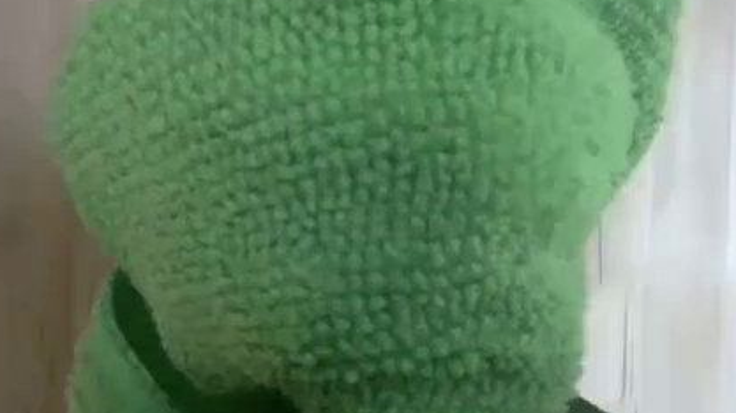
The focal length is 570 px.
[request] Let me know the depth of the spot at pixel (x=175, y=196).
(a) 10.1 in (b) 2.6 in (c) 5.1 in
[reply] b
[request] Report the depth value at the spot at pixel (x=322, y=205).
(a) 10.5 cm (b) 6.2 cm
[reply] b
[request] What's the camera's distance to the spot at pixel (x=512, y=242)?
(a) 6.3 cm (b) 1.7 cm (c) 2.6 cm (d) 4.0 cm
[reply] a
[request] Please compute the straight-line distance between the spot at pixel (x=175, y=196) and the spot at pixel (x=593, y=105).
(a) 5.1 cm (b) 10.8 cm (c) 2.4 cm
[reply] a
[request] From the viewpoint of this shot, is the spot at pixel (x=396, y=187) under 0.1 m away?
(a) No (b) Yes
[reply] b
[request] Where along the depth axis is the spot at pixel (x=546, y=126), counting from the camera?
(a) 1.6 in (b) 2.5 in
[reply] b
